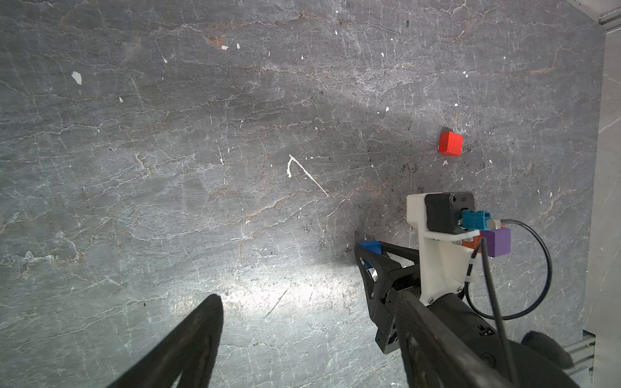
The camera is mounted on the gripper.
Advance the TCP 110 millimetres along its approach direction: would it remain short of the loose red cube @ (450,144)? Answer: yes
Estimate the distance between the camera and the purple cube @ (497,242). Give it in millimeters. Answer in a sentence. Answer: The camera is 258 millimetres from the purple cube @ (497,242).
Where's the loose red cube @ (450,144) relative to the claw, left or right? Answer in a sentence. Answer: It's right for the loose red cube @ (450,144).
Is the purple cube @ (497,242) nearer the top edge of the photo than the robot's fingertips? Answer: Yes.
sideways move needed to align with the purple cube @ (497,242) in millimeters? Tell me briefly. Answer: Estimate: 225 millimetres right.
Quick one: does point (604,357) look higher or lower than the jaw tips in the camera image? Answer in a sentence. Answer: In the camera image, point (604,357) appears lower than the jaw tips.
